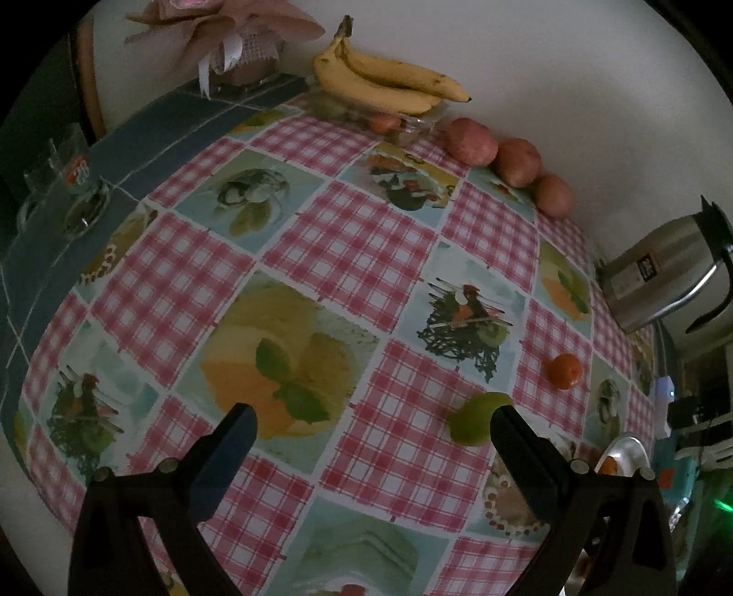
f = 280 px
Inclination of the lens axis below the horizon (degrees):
61
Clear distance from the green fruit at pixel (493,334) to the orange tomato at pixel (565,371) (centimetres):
5.5
